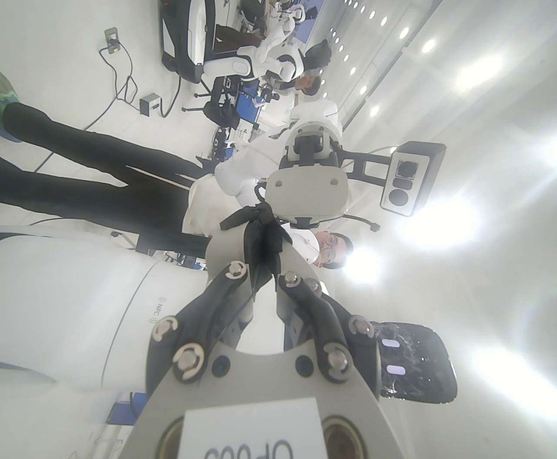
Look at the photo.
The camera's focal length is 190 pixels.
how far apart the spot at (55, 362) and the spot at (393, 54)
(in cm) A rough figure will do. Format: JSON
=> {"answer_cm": 688}
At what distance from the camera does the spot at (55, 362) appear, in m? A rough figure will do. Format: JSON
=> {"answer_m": 0.25}
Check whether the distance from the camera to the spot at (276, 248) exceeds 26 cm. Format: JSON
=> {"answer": false}
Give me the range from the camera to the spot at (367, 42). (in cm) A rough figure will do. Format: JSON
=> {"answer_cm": 500}
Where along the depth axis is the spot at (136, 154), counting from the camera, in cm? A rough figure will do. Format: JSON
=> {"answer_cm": 81}
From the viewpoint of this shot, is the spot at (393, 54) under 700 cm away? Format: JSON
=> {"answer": true}
